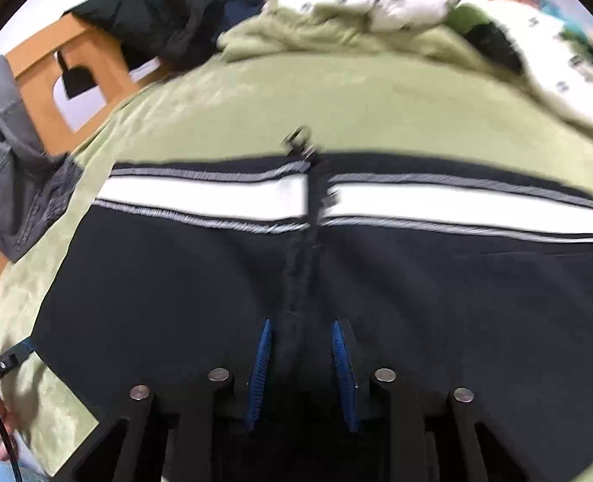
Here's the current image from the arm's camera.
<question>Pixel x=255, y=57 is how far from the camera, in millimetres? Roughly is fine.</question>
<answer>561mm.</answer>
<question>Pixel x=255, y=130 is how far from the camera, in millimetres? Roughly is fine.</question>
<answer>306mm.</answer>
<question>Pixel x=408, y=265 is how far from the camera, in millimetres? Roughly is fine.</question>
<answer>149mm.</answer>
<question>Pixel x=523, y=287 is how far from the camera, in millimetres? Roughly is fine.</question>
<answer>121mm.</answer>
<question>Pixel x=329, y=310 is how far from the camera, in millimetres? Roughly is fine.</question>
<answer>140mm.</answer>
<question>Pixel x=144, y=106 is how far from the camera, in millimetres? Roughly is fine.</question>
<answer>516mm.</answer>
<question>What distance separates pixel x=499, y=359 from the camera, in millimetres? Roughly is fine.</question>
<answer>100mm.</answer>
